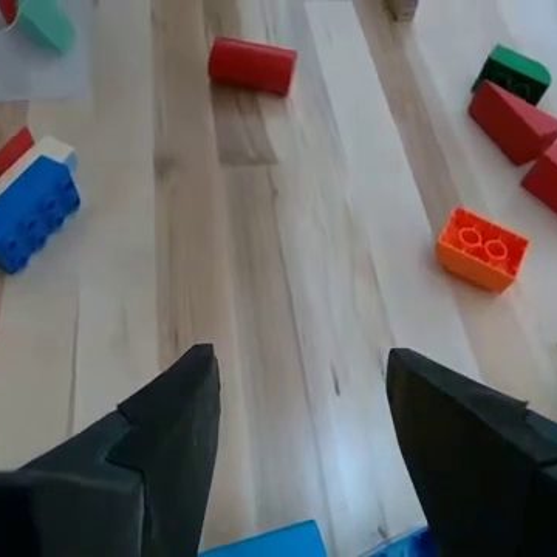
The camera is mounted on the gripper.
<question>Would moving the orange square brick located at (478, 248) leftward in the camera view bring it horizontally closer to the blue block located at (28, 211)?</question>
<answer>yes</answer>
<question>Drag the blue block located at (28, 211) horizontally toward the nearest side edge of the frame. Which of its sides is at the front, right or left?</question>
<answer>left</answer>
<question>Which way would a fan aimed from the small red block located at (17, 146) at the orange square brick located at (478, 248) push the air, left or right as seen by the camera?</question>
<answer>right</answer>
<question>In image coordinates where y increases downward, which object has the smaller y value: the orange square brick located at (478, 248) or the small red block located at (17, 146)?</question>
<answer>the small red block</answer>
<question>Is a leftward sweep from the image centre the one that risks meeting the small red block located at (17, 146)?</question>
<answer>yes</answer>
